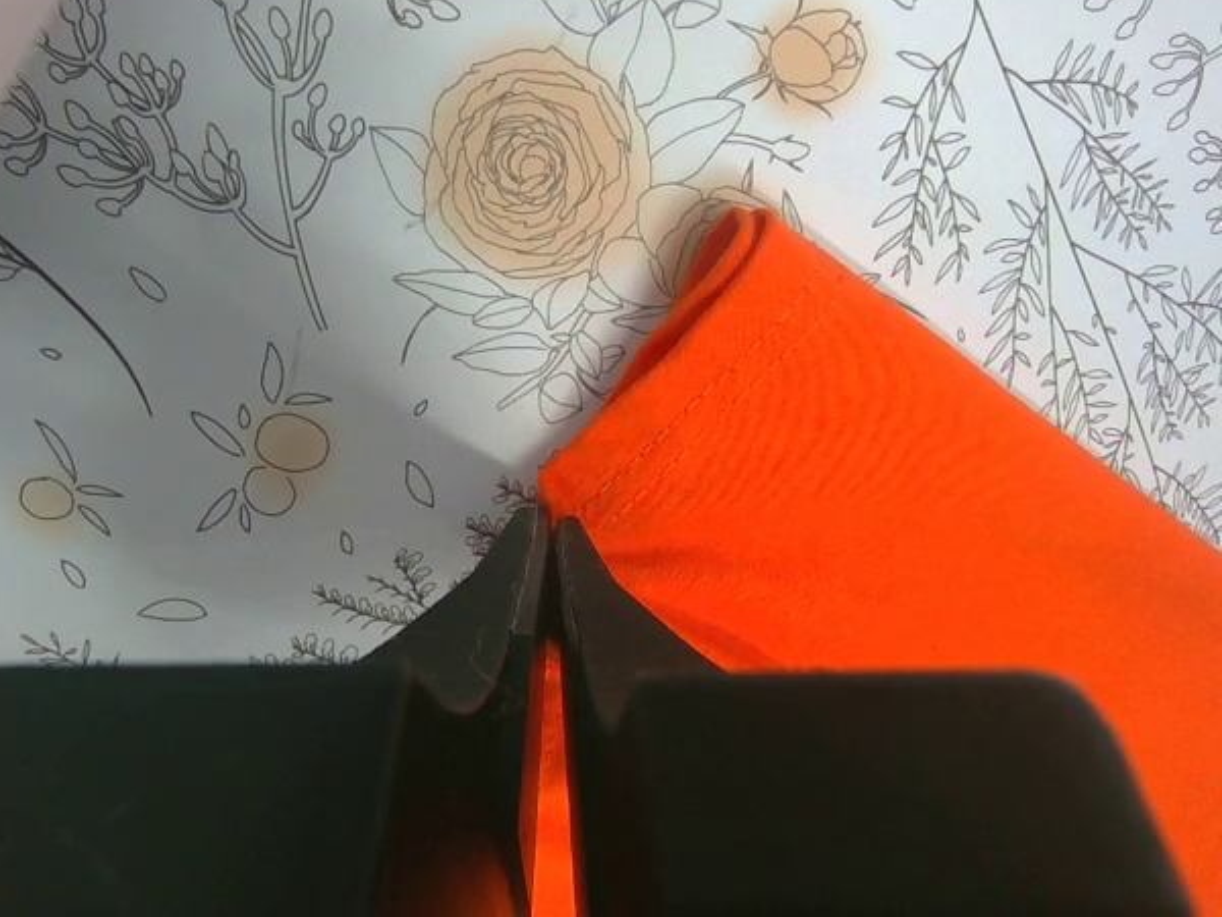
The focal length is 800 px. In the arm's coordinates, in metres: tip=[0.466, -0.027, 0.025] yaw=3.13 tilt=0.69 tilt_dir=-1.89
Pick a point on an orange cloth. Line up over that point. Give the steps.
Orange cloth: at (803, 479)
Going straight down, the gripper lands at: (536, 517)
Error right in the picture: about 0.052 m
Error up in the picture: about 0.008 m
Picture right, in the arm's axes = (cos(yaw), sin(yaw)) = (cos(3.13), sin(3.13)) = (-1.000, 0.012)
Picture up, in the arm's axes = (-sin(yaw), cos(yaw)) = (-0.012, -1.000)
Move = error right * picture right + error up * picture up = 0.052 * (-1.000, 0.012) + 0.008 * (-0.012, -1.000) = (-0.052, -0.007) m
Target = tip + move = (0.466, -0.027) + (-0.052, -0.007) = (0.414, -0.034) m
Length of the move = sqrt((-0.052)^2 + (-0.007)^2) = 0.052 m
Lined up before the move (within 0.02 m)? 0.052 >= 0.02, so no
